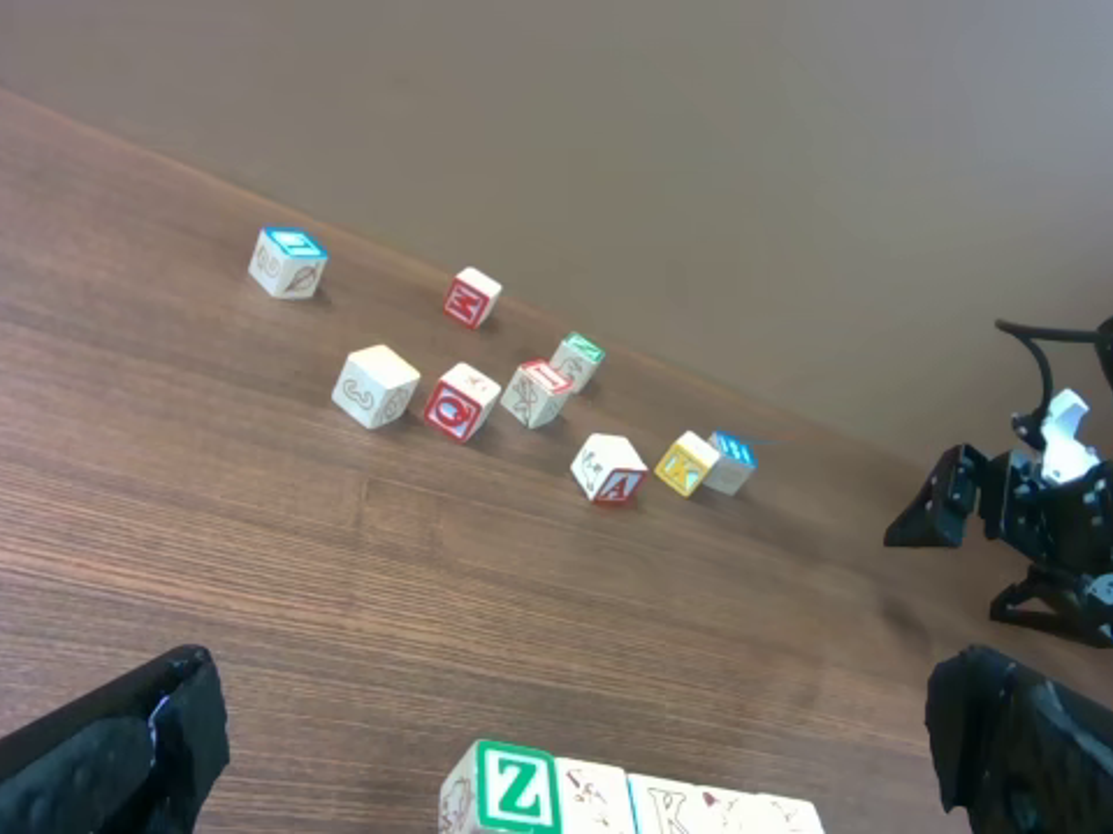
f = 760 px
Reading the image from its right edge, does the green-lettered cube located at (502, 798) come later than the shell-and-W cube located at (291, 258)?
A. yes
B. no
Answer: B
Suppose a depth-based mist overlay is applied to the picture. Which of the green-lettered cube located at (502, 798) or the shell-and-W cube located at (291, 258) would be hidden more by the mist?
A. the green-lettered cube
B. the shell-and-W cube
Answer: B
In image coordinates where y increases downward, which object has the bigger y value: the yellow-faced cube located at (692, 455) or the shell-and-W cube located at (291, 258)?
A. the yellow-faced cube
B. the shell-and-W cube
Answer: A
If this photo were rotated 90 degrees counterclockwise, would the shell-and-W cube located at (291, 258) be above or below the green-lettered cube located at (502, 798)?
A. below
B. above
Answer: A
